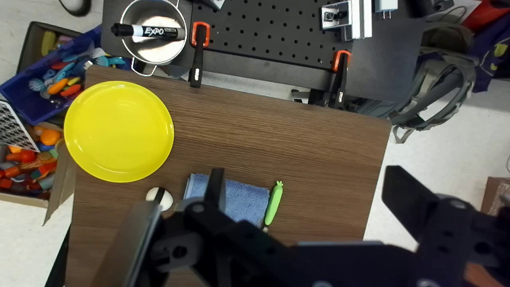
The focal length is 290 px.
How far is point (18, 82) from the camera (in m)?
0.897
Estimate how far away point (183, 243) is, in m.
0.112
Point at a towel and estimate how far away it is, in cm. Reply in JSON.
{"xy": [247, 197], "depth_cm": 58.6}
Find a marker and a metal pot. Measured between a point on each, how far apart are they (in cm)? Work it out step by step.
Marker: at (167, 33), depth ≈ 50.5 cm
Metal pot: at (148, 12), depth ≈ 52.2 cm
Gap in the image plane ≈ 5.9 cm
Depth gap = 52.2 − 50.5 = 1.7 cm
Total distance = √(gap in the image plane² + depth gap²) = √(5.9² + 1.7²) = 6.1 cm
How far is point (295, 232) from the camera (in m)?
0.652
